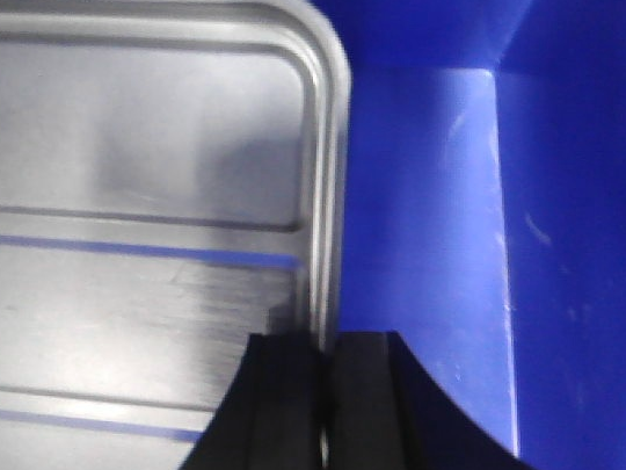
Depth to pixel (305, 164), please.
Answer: Roughly 121 millimeters from the viewpoint.
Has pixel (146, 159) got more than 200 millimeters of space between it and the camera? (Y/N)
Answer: N.
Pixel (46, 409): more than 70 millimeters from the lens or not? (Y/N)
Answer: Y.
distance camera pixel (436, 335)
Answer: I'd say 286 millimeters.
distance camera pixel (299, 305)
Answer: Roughly 121 millimeters.
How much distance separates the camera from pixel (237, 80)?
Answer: 123 millimeters or so.
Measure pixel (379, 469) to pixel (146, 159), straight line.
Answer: Around 82 millimeters, point to point.
